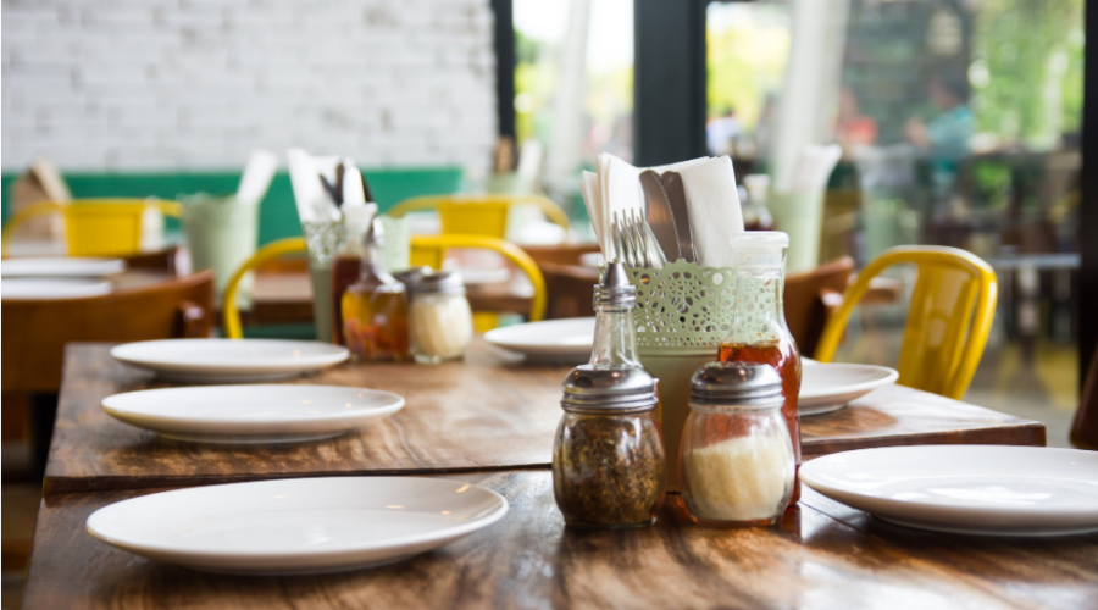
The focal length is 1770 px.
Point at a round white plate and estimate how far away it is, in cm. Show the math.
Location: (297, 521)
Edges: (92, 532), (505, 510)
Span in the image = sqrt((505 - 92)^2 + (532 - 510)^2) = 414 px
Real span ≈ 25.0 cm
Distance from the camera = focal length * real span / span in the image = 1770 * 25.0 / 414 = 106.9 cm
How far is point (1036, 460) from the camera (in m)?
1.18
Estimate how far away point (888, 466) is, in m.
1.17
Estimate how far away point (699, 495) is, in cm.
107.1
